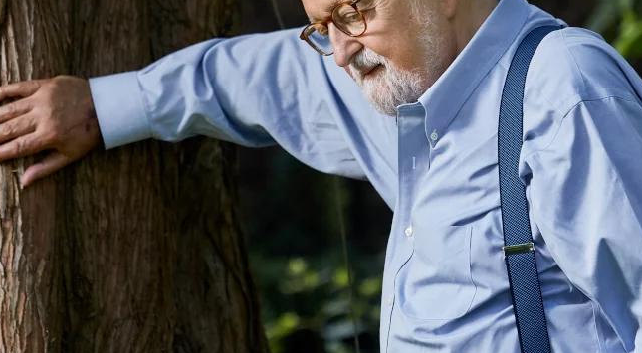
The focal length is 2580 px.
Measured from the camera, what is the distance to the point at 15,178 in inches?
192

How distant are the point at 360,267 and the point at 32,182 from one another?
373 inches

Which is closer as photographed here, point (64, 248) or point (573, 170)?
point (573, 170)

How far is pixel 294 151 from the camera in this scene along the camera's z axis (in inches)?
211

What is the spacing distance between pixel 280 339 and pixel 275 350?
579mm

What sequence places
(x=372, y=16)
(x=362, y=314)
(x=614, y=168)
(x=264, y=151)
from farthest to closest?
1. (x=264, y=151)
2. (x=362, y=314)
3. (x=372, y=16)
4. (x=614, y=168)

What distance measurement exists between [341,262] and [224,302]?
977 cm

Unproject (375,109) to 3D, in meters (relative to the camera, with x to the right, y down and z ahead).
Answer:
(0.10, -0.12, 4.82)

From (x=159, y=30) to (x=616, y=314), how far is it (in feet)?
6.08

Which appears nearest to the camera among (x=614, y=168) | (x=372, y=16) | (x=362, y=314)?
(x=614, y=168)

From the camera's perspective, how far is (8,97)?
16.0 ft

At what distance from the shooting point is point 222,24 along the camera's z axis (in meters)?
5.62

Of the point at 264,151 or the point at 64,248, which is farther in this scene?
the point at 264,151

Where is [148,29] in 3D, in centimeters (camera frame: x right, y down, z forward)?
(-36, -31, 538)

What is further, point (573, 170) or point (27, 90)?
point (27, 90)

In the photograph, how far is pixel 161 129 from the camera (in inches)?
200

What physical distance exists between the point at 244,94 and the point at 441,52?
83 centimetres

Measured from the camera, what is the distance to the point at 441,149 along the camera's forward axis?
4.41 m

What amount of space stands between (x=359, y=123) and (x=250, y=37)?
0.34m

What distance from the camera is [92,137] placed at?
4966 mm

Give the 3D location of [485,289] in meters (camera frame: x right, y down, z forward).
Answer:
(0.26, 0.18, 4.12)

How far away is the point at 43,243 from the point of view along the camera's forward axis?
483cm

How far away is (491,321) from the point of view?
4.10 m
